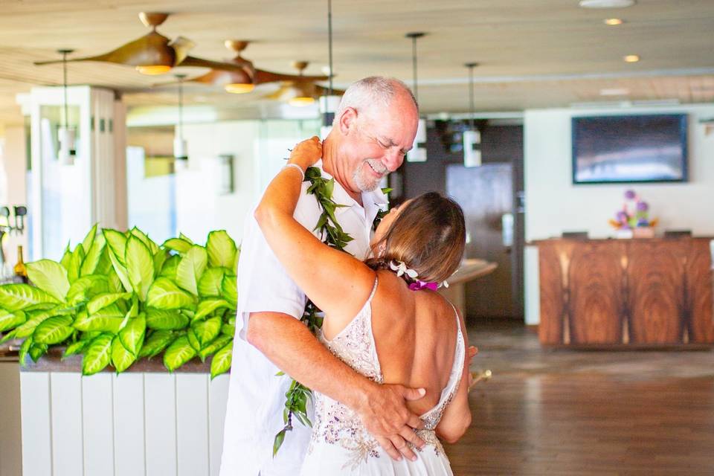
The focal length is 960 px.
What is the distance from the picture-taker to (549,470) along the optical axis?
527cm

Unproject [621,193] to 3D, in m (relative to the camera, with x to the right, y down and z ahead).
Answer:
(3.24, -0.54, 11.77)

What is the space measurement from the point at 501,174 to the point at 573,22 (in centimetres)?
651

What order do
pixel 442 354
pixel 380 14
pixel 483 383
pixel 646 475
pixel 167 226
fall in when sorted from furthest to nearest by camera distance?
pixel 167 226 > pixel 483 383 > pixel 380 14 > pixel 646 475 > pixel 442 354

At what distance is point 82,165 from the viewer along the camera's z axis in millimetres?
10008

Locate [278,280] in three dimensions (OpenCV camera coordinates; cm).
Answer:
(-15, 8, 188)

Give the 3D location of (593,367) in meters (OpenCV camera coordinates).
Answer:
(2.20, 1.21, 8.94)

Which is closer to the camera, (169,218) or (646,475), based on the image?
(646,475)

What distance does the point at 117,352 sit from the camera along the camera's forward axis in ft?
9.23

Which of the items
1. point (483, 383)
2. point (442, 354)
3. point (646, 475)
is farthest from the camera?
point (483, 383)

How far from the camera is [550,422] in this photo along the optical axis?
21.5ft

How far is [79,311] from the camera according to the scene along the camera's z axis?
2.91 metres

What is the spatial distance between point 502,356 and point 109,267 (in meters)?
7.19

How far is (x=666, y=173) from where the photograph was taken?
11578mm

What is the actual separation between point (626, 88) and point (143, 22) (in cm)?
572

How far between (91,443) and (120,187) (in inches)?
310

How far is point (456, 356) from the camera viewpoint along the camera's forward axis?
1.95 meters

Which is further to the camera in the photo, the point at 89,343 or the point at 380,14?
the point at 380,14

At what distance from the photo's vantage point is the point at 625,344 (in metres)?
10.1

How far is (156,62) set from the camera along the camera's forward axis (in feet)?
18.6

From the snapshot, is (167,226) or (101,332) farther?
(167,226)

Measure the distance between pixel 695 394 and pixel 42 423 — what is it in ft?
19.2

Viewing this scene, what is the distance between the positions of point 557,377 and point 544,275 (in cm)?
202
